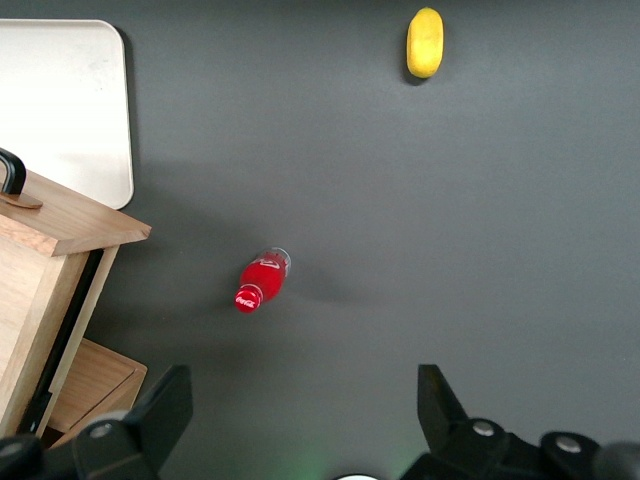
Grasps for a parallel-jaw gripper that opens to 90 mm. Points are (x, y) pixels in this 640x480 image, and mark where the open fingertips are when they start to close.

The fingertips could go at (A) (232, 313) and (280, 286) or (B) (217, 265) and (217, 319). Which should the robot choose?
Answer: A

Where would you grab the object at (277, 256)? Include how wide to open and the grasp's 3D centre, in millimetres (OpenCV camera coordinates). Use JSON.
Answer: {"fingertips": [[221, 289], [282, 289]], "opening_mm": 72, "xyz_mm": [-85, 57, 454]}

